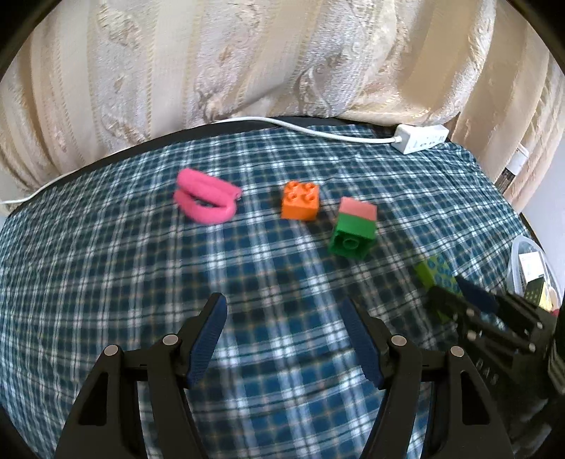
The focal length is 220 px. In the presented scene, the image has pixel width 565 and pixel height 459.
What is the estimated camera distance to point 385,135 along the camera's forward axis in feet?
1.069

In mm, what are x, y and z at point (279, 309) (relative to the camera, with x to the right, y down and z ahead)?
(-3, 50, 150)

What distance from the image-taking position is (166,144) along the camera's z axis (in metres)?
0.281

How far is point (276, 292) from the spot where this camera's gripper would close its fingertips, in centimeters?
2.8

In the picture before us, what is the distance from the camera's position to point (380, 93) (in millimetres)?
293

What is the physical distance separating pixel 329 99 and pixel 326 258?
9.65 inches

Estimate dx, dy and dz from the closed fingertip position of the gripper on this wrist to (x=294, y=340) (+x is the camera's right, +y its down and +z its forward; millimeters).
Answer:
(8, 34, 6)

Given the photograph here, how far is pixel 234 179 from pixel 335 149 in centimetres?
15.0

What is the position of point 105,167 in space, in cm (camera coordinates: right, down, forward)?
(-29.6, -12.0, 25.6)

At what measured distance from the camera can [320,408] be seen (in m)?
0.108

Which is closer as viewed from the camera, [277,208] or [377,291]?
[377,291]

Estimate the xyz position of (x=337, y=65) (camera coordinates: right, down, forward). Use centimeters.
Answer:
(7.0, -22.6, 21.0)

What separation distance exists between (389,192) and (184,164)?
0.837ft

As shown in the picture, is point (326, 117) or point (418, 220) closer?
point (418, 220)

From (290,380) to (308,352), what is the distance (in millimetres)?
23

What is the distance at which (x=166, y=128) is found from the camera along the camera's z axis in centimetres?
28.7

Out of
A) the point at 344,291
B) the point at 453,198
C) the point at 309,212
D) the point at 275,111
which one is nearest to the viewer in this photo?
the point at 344,291

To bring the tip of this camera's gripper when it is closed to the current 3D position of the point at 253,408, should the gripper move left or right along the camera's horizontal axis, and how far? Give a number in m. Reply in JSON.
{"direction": "left", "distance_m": 0.019}

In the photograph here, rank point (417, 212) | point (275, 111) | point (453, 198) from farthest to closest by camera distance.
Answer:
1. point (275, 111)
2. point (453, 198)
3. point (417, 212)

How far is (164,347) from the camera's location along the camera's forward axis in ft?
0.219

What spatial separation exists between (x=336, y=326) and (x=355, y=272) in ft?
0.159

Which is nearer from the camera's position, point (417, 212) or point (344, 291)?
point (344, 291)

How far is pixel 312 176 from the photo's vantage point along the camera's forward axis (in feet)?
0.782

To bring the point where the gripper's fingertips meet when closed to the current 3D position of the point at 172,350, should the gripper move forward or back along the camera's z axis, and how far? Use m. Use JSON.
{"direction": "back", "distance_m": 0.064}

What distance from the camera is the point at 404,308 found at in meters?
0.150

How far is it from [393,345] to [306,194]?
5.90 inches

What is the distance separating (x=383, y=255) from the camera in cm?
18.1
